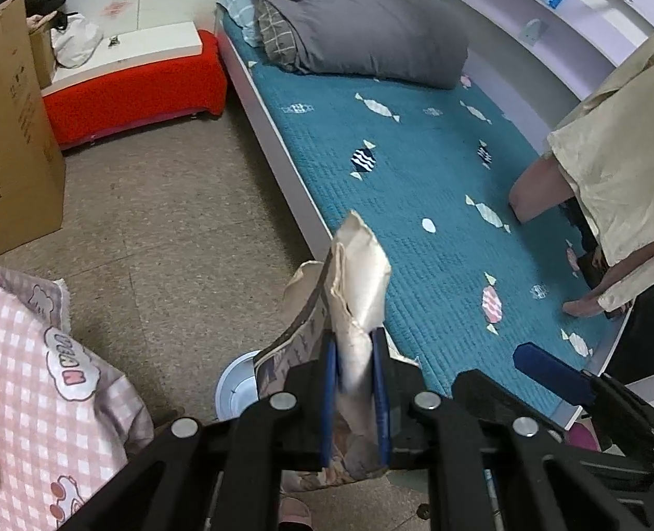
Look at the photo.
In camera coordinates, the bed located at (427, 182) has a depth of 33.8 inches.
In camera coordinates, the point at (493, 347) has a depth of 25.9 inches.
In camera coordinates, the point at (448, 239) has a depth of 30.4 inches.
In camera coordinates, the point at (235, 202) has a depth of 45.6 inches.
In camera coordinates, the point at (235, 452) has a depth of 2.4 inches.
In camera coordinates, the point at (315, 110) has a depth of 34.4 inches.
